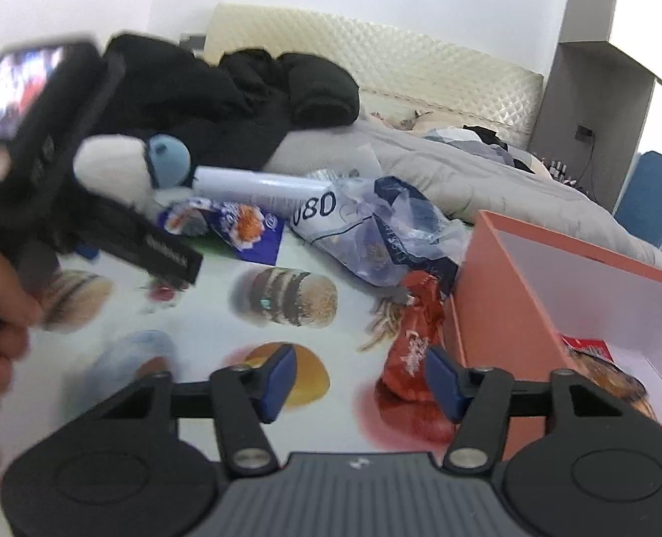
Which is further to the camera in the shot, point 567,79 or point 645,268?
point 567,79

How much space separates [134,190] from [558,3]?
2.280 metres

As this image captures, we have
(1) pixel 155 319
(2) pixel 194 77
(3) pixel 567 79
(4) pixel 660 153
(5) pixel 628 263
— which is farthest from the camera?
(3) pixel 567 79

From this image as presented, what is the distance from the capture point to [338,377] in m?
0.272

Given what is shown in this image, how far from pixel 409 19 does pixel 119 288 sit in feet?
6.256

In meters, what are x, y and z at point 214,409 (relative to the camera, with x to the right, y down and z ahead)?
(-0.026, 0.031, 0.075)

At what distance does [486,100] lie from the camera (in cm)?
164.7

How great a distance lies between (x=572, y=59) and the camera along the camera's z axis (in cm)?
145.7

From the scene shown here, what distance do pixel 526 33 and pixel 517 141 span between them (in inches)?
25.67

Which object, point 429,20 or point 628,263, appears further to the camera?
point 429,20

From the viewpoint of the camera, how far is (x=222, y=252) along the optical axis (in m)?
0.398

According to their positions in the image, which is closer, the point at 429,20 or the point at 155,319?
the point at 155,319

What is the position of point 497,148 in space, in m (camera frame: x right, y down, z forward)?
(0.587, -0.432, 1.172)

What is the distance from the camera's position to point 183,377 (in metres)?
0.239

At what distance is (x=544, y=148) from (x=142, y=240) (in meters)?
2.104

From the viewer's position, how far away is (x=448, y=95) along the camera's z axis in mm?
1659

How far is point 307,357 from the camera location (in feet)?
0.932

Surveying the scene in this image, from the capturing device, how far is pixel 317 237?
42.0 cm

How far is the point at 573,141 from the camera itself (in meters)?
1.678

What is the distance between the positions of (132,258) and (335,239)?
0.236 m

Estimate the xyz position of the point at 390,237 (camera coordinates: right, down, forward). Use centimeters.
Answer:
(5.9, -3.1, 36.0)

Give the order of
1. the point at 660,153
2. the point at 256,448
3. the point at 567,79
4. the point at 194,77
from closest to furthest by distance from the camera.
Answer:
the point at 256,448 < the point at 194,77 < the point at 660,153 < the point at 567,79

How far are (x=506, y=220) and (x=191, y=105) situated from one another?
518 millimetres
